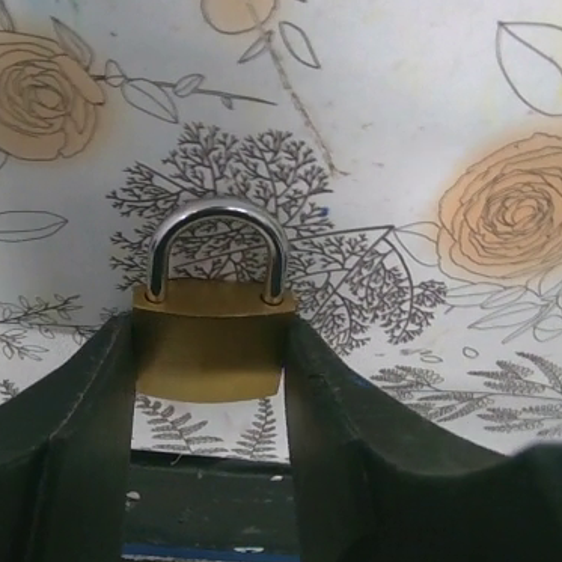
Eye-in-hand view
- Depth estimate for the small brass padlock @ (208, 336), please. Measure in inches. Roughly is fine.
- I'd estimate 5 in.
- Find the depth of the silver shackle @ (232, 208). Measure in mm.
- About 123 mm.
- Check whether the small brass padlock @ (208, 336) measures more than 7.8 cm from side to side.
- No
